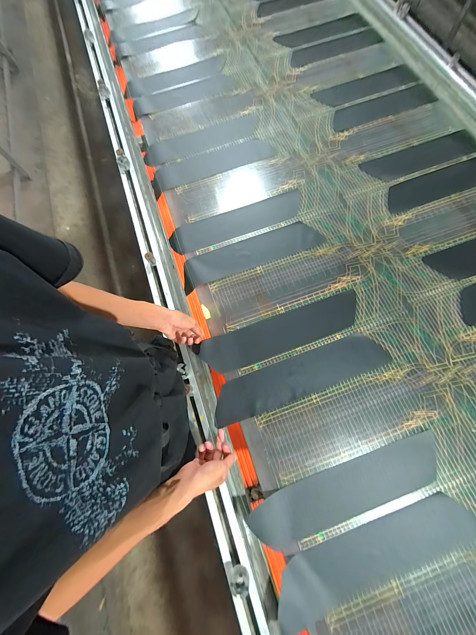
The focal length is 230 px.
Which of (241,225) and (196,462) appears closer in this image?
(196,462)

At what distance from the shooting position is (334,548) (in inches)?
20.08

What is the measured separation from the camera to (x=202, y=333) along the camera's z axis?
0.627 meters

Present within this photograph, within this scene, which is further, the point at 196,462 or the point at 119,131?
the point at 119,131

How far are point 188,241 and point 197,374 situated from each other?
1.366 ft

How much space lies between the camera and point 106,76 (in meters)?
0.929

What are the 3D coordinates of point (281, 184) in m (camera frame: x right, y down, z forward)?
(0.152, -0.460, 0.803)

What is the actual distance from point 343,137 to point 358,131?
0.073 meters

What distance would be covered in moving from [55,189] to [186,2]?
142.1 centimetres

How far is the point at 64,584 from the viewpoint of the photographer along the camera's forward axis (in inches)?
11.63

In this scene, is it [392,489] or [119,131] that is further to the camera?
[119,131]

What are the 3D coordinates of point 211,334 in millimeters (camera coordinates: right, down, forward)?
(-74, 49, 652)

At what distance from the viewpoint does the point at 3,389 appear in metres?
0.198

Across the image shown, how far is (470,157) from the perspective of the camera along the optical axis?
2.709ft

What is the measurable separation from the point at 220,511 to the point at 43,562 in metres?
0.428

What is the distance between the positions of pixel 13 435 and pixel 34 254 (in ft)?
0.690

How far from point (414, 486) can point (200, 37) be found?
6.024 feet

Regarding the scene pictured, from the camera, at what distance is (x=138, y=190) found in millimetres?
805

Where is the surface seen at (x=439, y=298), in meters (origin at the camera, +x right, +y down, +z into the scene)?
(0.580, -0.055, 0.666)

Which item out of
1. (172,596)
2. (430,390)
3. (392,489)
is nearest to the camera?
(392,489)

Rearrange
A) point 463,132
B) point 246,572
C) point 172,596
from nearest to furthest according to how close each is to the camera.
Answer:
point 246,572
point 463,132
point 172,596

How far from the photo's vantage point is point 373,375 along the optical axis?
60.8cm

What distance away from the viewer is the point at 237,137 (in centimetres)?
86.7
